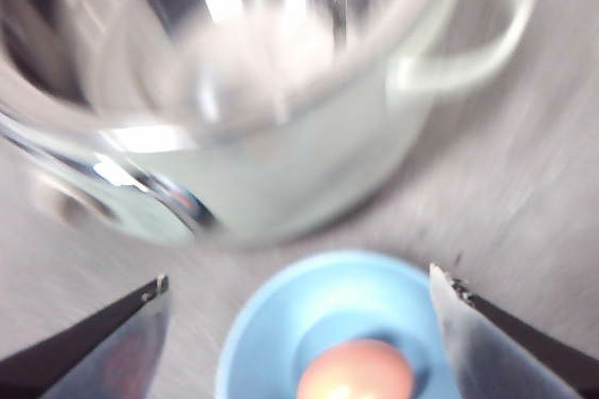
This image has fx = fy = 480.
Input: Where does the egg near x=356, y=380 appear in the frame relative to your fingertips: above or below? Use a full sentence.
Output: In the frame, the egg near x=356, y=380 is below the fingertips.
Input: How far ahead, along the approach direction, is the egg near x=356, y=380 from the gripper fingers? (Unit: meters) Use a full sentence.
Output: The approach-axis offset between the TCP and the egg near x=356, y=380 is 0.065m.
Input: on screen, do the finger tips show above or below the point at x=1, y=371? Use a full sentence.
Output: In the photo, the finger tips are above the point at x=1, y=371.
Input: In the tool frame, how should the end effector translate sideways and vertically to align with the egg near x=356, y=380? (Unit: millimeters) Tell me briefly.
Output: Go 24mm right and 92mm down.
